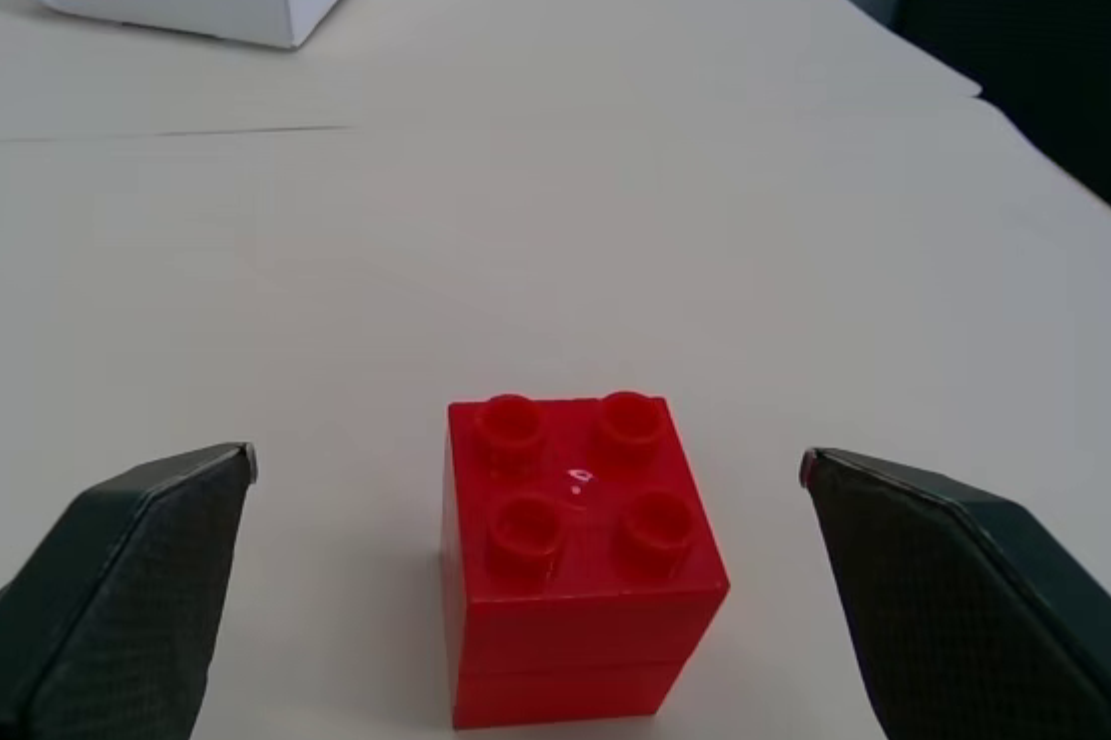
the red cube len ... 4.8 cm.
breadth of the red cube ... 3.4 cm.
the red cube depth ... 10.0 cm.
